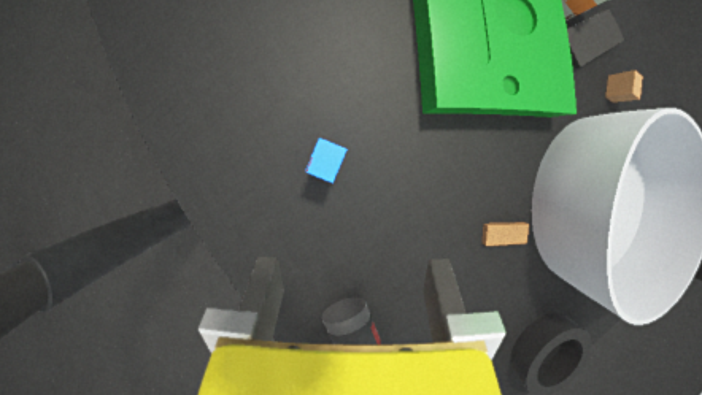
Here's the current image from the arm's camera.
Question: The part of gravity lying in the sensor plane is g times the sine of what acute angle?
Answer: 8 deg.

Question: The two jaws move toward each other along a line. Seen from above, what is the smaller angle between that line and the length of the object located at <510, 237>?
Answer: 0 deg.

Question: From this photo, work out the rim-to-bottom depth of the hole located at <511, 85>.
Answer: 0.008 m.

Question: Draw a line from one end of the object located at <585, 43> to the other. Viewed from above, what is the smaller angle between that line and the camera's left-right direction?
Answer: 32 deg.

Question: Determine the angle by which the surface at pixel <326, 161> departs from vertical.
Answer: 90 deg.

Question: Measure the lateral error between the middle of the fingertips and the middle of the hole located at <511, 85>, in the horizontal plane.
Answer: 0.198 m.

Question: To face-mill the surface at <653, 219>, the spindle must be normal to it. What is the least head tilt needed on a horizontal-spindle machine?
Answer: 2 deg.

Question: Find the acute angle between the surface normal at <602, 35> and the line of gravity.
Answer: 0 deg.

